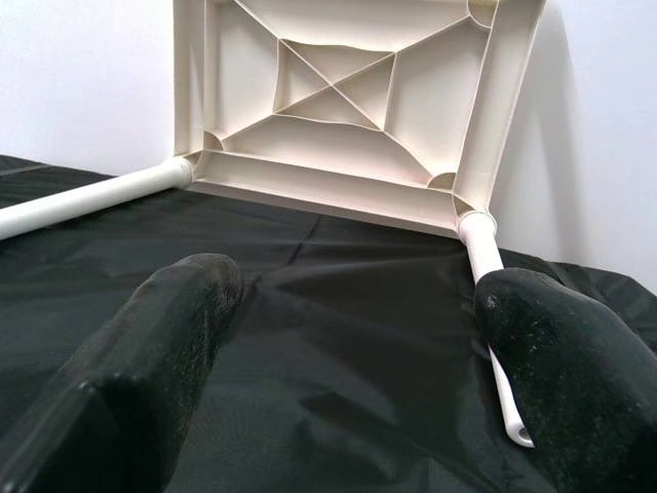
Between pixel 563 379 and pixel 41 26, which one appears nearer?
pixel 563 379

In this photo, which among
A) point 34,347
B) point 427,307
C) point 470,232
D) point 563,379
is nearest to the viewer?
point 563,379

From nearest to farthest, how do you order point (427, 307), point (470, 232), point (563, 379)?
1. point (563, 379)
2. point (427, 307)
3. point (470, 232)

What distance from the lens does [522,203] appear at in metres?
0.596

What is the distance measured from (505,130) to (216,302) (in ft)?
1.681

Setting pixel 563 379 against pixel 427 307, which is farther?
pixel 427 307

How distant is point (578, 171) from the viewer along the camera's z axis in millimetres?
576

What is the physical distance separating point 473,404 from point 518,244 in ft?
1.377

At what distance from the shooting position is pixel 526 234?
23.92 inches

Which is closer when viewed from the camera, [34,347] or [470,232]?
[34,347]

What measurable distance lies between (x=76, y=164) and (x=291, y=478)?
2.168 ft

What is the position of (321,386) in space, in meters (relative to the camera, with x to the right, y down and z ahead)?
(-0.002, 0.088, 0.249)

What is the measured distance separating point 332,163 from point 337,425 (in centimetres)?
40.7

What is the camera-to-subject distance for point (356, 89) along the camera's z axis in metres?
0.544

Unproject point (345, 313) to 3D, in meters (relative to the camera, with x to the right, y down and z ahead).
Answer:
(0.016, 0.059, 0.333)

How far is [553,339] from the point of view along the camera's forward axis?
72mm

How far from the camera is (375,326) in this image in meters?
0.321

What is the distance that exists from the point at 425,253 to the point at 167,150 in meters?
0.414

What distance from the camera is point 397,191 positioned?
560 millimetres

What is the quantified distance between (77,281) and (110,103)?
0.419m

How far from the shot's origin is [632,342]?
2.54 inches

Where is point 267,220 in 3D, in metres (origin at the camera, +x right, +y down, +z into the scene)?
(-0.074, -0.024, 0.531)

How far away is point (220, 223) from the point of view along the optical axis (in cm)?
49.7
